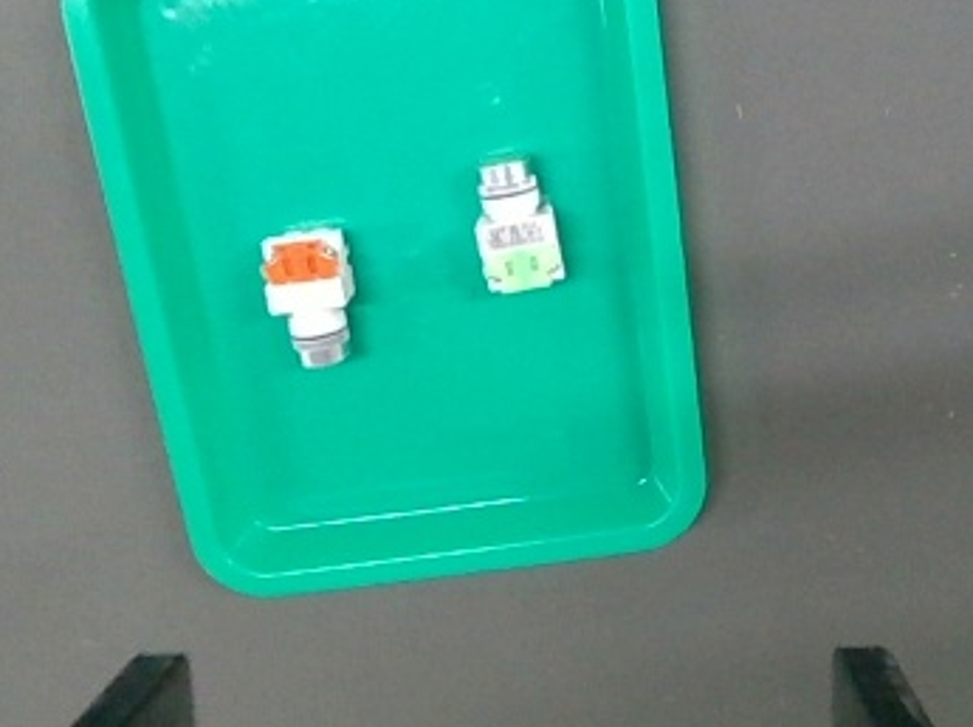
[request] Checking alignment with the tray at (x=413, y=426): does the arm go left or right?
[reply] left
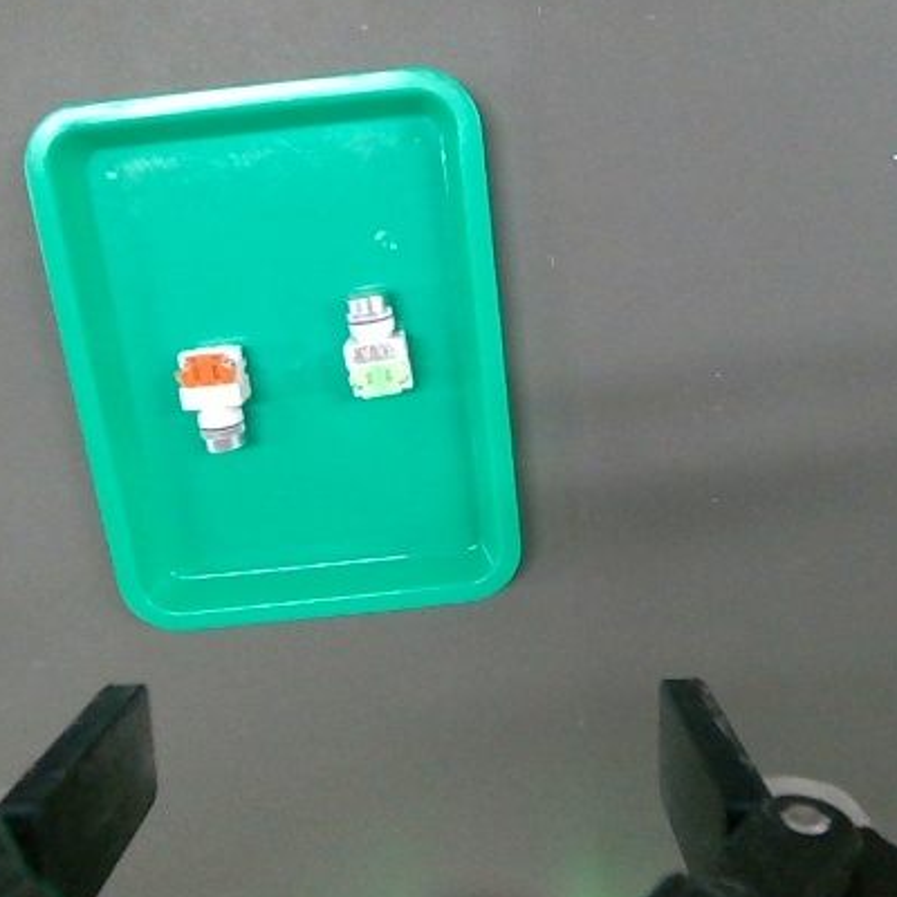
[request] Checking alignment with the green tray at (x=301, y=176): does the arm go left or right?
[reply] left
